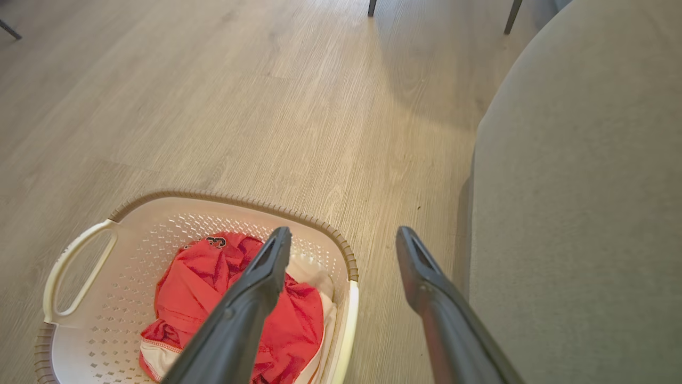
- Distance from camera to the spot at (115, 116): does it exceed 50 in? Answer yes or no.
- no
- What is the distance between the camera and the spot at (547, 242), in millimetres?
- 187 mm or so.
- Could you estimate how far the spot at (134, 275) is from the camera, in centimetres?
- I'd say 33.0 cm.
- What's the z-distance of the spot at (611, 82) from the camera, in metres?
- Approximately 0.171 m.
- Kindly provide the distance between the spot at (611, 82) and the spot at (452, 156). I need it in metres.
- About 0.345 m.
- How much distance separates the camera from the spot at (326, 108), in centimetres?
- The spot at (326, 108) sits about 58.4 cm away.
